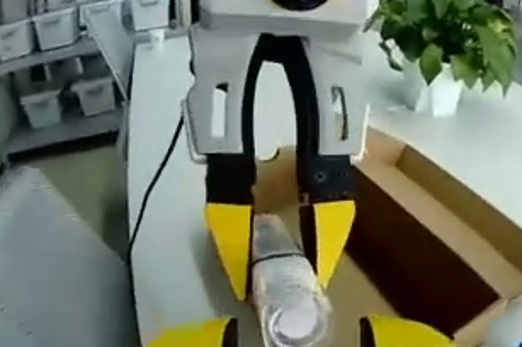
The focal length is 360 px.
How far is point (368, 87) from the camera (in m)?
0.919
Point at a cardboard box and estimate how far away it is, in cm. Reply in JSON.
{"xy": [436, 257], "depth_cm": 29.1}
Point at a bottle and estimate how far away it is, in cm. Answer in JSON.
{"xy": [291, 303], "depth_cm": 12.7}
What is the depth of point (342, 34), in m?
0.162
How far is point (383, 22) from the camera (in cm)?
70.3
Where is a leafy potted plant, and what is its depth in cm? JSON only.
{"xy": [454, 39], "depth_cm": 63.3}
